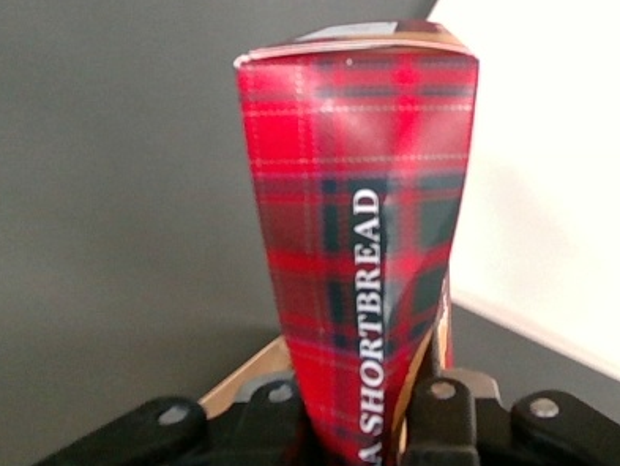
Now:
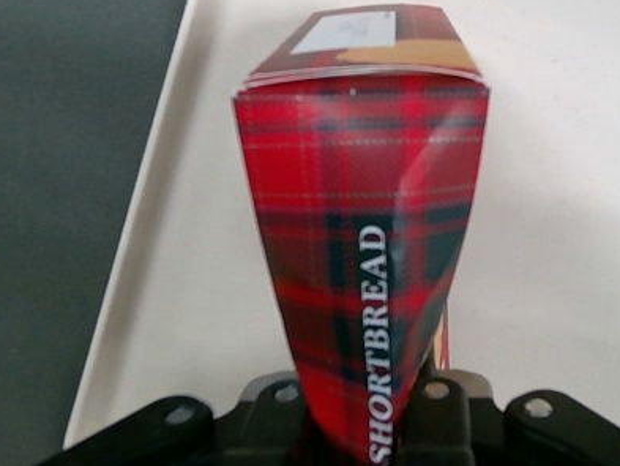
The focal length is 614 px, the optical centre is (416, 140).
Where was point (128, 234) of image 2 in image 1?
hidden
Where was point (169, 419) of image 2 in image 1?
on the gripper
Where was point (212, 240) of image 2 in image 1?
hidden
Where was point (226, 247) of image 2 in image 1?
hidden
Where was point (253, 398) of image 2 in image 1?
on the gripper
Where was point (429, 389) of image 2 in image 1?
on the gripper
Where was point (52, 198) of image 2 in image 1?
hidden
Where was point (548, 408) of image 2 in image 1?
on the gripper
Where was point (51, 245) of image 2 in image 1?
hidden
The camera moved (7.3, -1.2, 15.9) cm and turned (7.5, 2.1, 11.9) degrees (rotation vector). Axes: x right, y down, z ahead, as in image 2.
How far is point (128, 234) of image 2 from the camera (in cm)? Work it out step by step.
Same point in image 1: hidden, so can't triangulate
Depth ≈ 21.3 cm
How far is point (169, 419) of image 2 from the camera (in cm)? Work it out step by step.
Same point in image 1: it moves with the camera, so can't triangulate
Depth ≈ 10.6 cm
